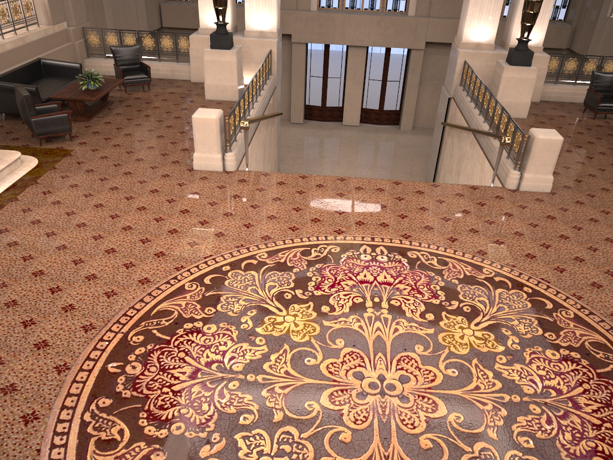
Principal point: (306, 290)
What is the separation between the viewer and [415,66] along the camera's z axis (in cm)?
1786

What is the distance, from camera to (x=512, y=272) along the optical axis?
234 inches

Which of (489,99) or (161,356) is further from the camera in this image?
(489,99)

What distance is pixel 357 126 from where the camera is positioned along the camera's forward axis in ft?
63.6

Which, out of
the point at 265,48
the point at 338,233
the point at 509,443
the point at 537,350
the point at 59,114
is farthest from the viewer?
the point at 265,48

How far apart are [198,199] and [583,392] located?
16.7ft

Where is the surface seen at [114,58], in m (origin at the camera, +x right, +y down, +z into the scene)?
(-4.04, -4.89, 11.11)

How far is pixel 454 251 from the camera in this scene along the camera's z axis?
628cm

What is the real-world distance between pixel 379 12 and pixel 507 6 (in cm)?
420

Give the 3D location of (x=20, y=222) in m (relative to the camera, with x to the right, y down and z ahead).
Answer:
(-3.49, -0.83, 6.44)

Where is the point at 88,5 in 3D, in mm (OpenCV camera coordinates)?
(-5239, -6850, 12662)

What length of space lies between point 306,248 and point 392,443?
9.40 feet

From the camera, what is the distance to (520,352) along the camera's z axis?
483 cm

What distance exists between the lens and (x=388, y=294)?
550 cm

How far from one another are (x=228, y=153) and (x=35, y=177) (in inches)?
109

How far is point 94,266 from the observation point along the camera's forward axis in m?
5.71

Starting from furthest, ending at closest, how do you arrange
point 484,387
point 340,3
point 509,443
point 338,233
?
point 340,3 → point 338,233 → point 484,387 → point 509,443

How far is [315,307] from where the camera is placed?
527cm

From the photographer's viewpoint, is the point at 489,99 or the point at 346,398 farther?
the point at 489,99

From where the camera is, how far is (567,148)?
30.7ft

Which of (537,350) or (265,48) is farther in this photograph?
(265,48)

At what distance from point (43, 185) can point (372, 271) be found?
15.7ft

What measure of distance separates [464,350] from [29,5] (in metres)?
11.2
